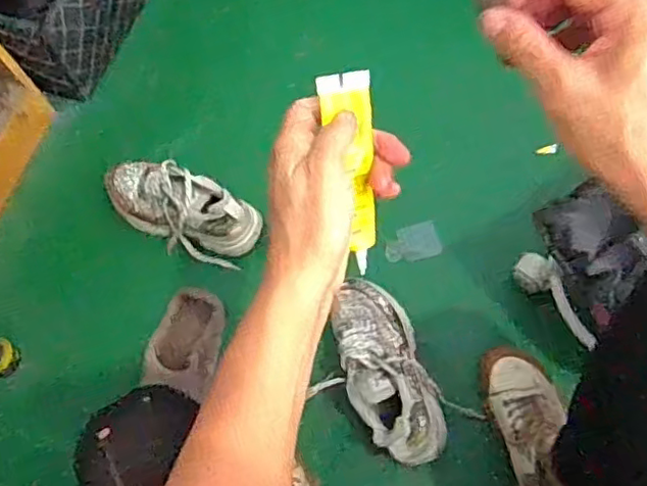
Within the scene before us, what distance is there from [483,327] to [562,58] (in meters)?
0.712

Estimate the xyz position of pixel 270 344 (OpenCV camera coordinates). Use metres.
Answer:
(-0.029, 0.057, 0.352)

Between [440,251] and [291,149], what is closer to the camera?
[291,149]

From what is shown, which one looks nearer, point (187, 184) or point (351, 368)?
point (351, 368)

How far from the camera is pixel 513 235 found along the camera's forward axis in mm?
931

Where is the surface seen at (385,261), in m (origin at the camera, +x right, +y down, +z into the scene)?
(0.100, 0.030, 1.014)

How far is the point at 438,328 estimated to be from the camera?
39.09 inches

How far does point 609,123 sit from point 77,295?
1153 millimetres

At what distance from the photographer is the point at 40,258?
47.48 inches

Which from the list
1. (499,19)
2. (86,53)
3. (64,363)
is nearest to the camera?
(499,19)

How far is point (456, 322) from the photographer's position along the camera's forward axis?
98.3 cm

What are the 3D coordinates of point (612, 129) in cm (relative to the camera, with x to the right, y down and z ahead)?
(13.5, -5.3, 29.4)

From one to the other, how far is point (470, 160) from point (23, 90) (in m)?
0.758

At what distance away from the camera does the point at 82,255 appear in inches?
49.17

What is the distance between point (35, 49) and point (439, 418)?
0.872 m

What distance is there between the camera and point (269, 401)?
352 millimetres

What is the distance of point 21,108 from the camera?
1086 mm

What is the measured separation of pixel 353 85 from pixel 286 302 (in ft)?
0.477

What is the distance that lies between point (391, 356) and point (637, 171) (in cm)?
57.0

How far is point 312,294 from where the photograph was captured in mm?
360

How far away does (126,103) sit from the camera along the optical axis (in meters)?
1.177

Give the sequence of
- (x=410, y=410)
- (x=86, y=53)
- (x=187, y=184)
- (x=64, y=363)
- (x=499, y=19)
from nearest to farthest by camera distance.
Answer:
(x=499, y=19) < (x=410, y=410) < (x=187, y=184) < (x=86, y=53) < (x=64, y=363)

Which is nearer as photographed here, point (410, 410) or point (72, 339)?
point (410, 410)
